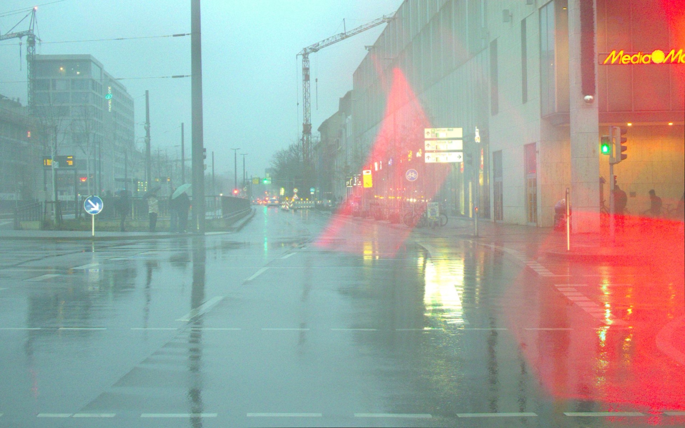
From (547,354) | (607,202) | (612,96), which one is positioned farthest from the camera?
(547,354)

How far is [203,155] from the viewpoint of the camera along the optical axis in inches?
1794

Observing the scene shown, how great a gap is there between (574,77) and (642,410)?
4083 centimetres

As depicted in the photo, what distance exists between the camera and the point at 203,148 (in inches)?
1791

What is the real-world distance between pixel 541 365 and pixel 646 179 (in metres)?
10.4

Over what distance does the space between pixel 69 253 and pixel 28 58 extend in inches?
246

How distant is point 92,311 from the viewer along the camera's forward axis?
3922 centimetres

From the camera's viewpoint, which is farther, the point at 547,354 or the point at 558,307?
the point at 547,354

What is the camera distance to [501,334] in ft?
185

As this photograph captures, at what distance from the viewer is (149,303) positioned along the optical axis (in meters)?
39.6

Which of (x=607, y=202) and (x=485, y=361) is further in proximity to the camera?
(x=485, y=361)

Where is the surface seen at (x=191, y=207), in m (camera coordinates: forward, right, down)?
(44.54, -5.43, -0.09)

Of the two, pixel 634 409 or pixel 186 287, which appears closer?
pixel 634 409

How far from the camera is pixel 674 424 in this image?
796 centimetres

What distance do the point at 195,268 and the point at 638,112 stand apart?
18.5 meters

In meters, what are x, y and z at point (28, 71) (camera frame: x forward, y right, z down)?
(38.62, -9.87, -4.35)

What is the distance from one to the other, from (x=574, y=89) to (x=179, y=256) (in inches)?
708

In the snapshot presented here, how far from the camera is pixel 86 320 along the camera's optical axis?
1542 inches

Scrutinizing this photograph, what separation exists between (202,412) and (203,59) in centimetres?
3840

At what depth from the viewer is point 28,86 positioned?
127 feet

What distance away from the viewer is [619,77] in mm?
48441

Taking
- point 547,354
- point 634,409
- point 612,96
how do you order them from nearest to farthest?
point 634,409
point 612,96
point 547,354

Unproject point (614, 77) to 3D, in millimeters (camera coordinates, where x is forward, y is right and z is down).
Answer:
(48408, 10874, -5208)
